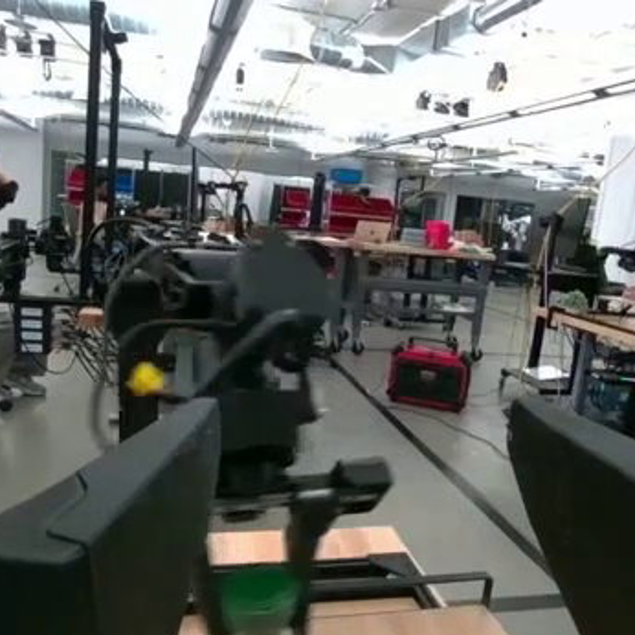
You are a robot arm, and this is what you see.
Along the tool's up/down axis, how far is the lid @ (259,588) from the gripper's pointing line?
Down by 7.7 inches.
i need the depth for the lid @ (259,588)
About 12.9 inches.
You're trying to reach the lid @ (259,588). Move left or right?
Left.
